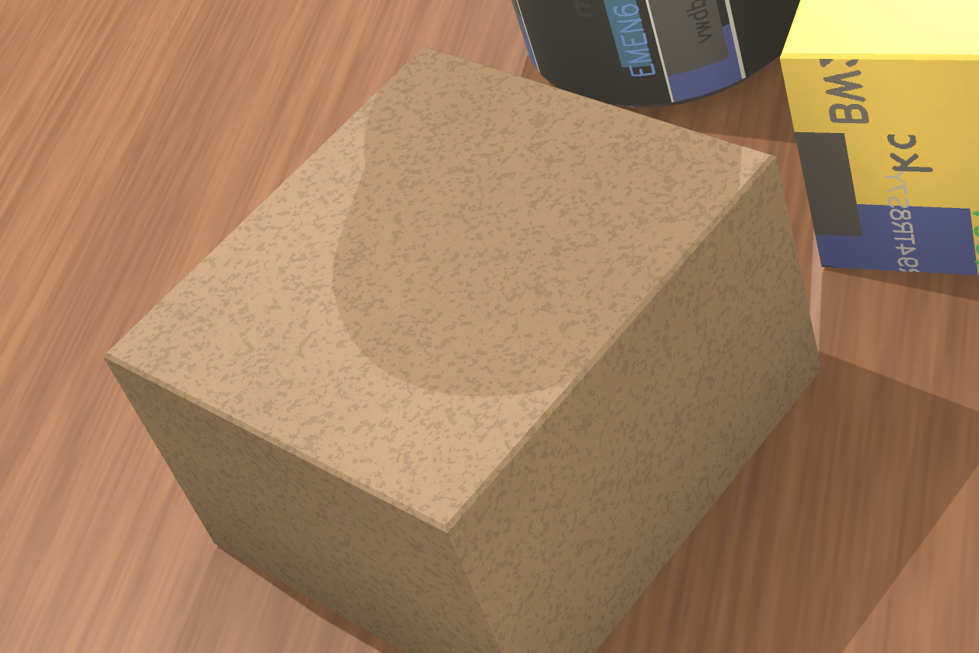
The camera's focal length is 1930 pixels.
Q: Would point column 733, row 86 be more than 80 centimetres from the camera in this shot? (yes/no)
A: No.
Q: Work out how far point column 339, row 445 is from the camera's viewpoint. Use centimetres.
A: Looks like 34.4 centimetres.
Q: depth of the box near column 479, row 359
Use centimetres.
A: I'd say 34.9 centimetres.
Q: How far apart are the box near column 479, row 359 and point column 737, row 456 in real space, point to point in centimetres?
A: About 7.1 centimetres apart.
Q: Has point column 596, row 151 got more than 81 centimetres of space between it and the camera? (yes/no)
A: No.
Q: Please report the distance between the lens and point column 677, row 352. Use centimetres.
A: Its depth is about 36.2 centimetres.
Q: Determine the distance from point column 339, row 445 to point column 132, row 216. Use centimetres.
A: That's roughly 18.6 centimetres.
Q: If I'm looking through this camera, how far away is point column 737, row 456 in centimetres?
A: It's roughly 39.3 centimetres from the lens.
